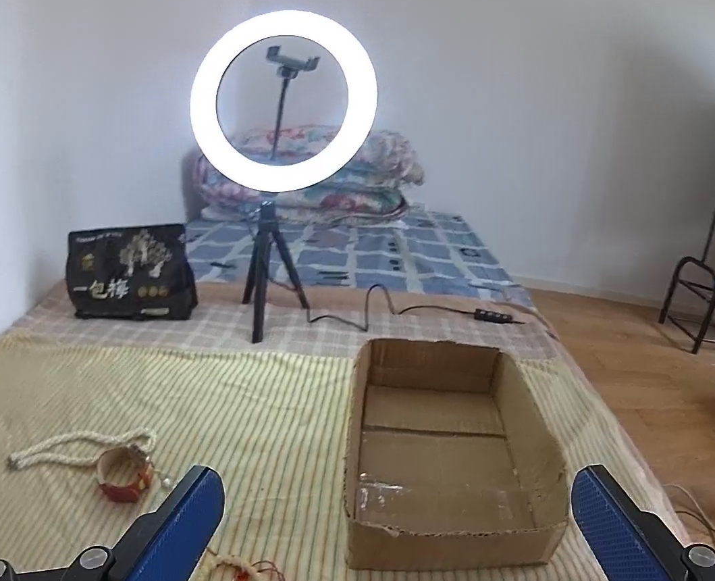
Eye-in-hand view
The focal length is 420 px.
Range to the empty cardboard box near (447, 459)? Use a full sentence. The estimated depth of the empty cardboard box near (447, 459) from the camera is 367 mm.
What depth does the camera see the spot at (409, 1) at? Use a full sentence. The camera sees the spot at (409, 1) at a depth of 1479 mm.
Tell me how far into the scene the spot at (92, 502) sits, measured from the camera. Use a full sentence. Along the camera's viewing axis, the spot at (92, 502) is 284 mm out.
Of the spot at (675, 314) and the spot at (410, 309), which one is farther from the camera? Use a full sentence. Seen from the camera, of the spot at (410, 309) and the spot at (675, 314) the further one is the spot at (675, 314).
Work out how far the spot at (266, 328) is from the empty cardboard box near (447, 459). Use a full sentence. The segment joining the spot at (266, 328) and the empty cardboard box near (447, 459) has a length of 352 mm.
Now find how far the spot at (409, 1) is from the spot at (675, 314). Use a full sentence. In the real scene, the spot at (675, 314) and the spot at (409, 1) are separated by 2004 mm, point to point.
